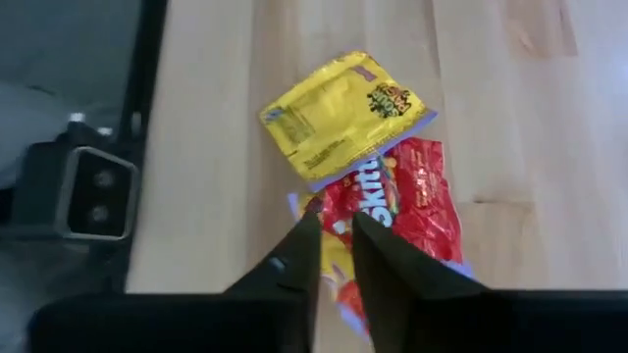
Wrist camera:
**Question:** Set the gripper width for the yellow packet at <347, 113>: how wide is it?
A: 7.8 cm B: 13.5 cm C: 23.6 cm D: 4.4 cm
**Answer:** A: 7.8 cm

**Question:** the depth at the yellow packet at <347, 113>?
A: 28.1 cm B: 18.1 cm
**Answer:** B: 18.1 cm

